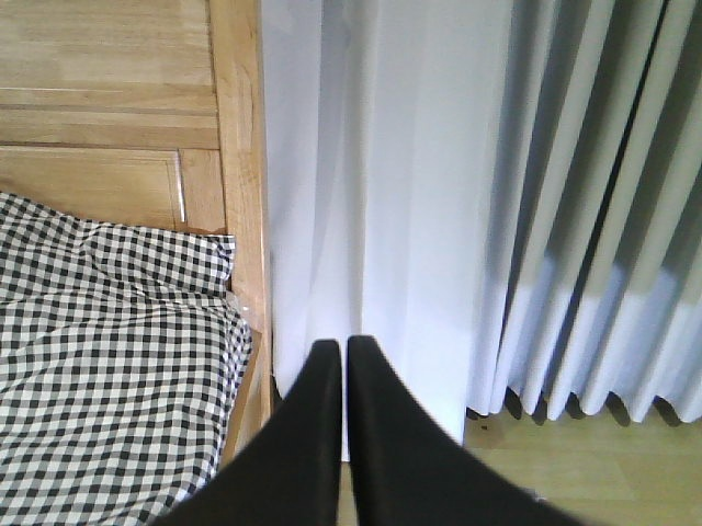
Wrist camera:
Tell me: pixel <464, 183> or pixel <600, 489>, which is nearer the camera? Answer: Pixel <464, 183>.
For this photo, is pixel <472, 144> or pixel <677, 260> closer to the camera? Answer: Pixel <472, 144>.
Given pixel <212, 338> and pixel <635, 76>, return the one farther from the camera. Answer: Pixel <635, 76>.
